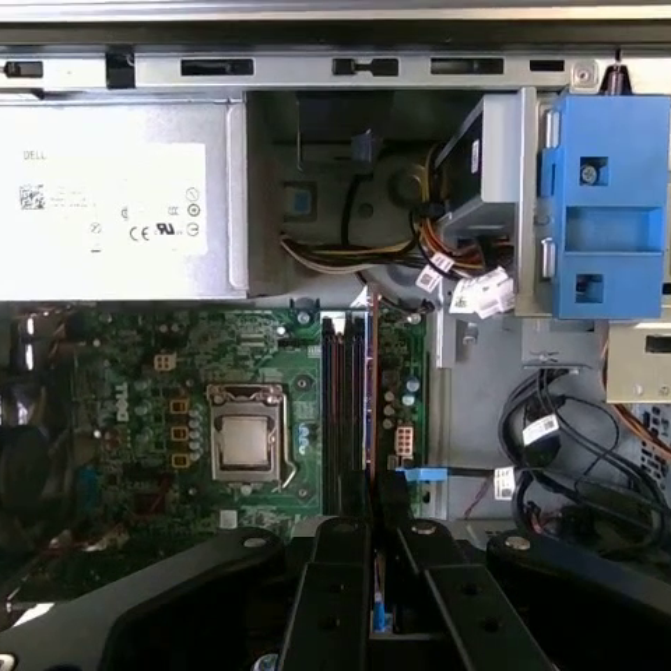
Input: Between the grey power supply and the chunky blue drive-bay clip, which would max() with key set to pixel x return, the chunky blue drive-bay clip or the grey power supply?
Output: The chunky blue drive-bay clip.
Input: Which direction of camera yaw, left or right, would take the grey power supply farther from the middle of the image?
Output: Right.
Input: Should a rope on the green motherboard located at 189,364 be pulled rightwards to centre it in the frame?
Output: Yes.
